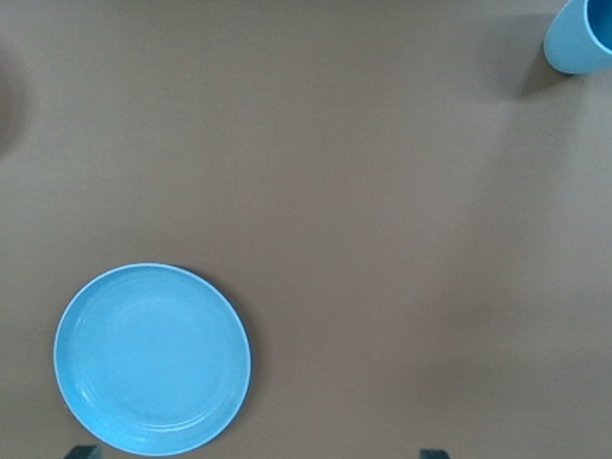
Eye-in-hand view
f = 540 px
* **point x=74, y=388 camera depth:** 21.3 inches
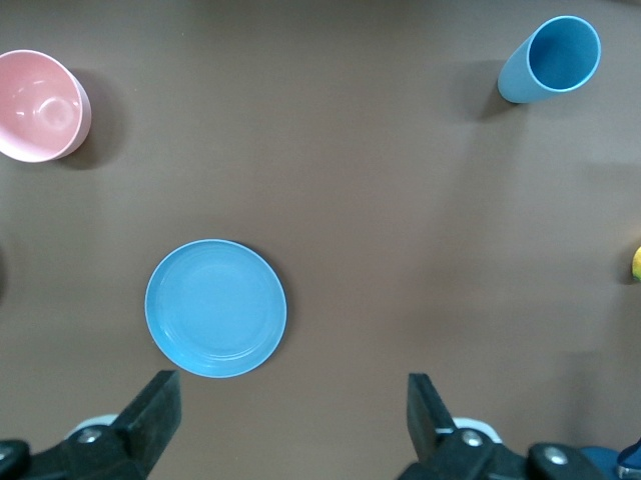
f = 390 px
* **point x=502, y=75 camera depth:** 19.6 inches
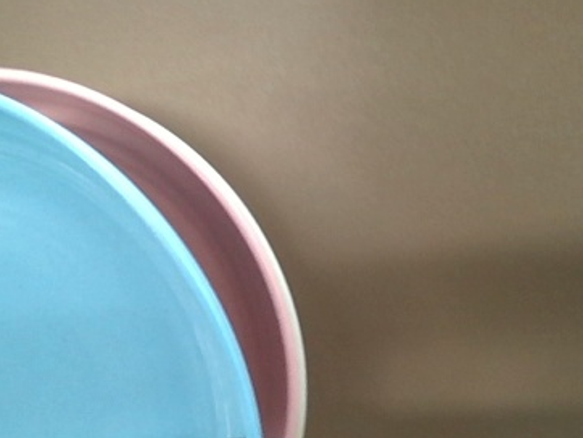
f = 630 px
* **point x=546, y=100 camera depth:** 8.0 inches
